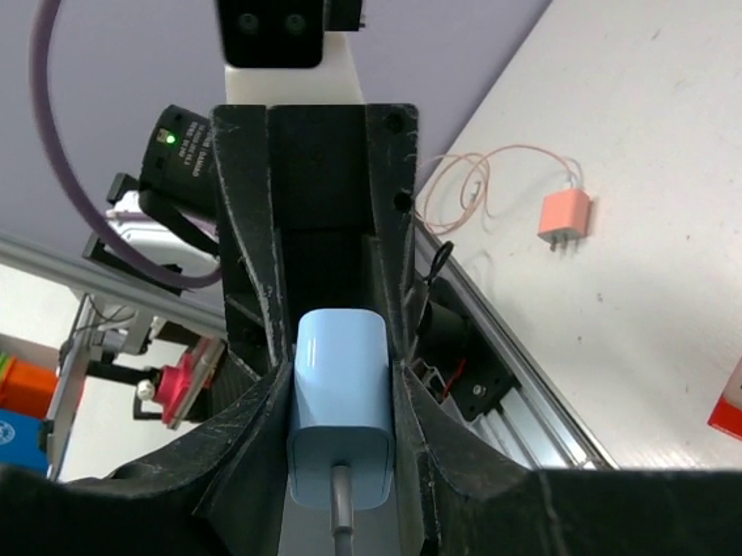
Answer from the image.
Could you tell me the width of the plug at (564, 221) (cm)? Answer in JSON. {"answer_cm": 4.5}
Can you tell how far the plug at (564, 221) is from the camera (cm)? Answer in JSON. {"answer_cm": 49.6}
